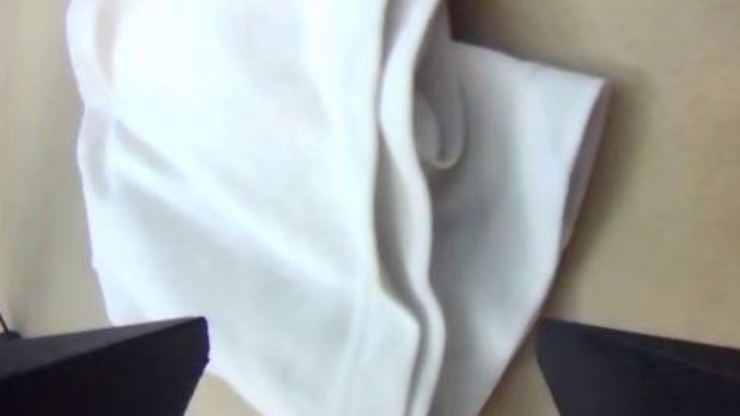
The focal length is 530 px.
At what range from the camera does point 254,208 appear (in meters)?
0.203

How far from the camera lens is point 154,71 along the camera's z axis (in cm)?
24.7

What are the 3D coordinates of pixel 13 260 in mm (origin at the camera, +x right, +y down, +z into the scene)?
(-507, 76, 624)

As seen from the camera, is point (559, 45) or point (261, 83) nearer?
point (559, 45)

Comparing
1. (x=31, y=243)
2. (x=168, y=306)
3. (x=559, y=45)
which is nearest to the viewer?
(x=559, y=45)

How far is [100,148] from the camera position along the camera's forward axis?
0.293 metres

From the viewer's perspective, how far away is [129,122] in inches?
10.98

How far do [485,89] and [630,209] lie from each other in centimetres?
5.7

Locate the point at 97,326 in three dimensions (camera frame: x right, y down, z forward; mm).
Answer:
(-234, 102, 404)

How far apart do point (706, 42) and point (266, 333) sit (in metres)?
0.176

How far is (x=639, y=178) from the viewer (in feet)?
0.462

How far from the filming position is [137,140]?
27.3 centimetres

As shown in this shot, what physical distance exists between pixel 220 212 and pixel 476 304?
11.8 centimetres

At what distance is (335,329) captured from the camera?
0.569 feet

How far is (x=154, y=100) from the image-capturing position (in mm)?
252

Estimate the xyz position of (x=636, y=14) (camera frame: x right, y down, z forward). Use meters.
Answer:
(0.080, -0.058, 0.136)

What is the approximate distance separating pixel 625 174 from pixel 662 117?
2.1 centimetres

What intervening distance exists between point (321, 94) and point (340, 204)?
38mm

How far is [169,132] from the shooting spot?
24.5 centimetres

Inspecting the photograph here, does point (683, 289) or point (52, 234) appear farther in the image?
point (52, 234)

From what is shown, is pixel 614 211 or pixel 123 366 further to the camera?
pixel 614 211

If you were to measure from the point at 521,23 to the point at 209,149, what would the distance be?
137 mm

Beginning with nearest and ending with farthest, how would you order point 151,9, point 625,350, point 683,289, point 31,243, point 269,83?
point 625,350 → point 683,289 → point 269,83 → point 151,9 → point 31,243
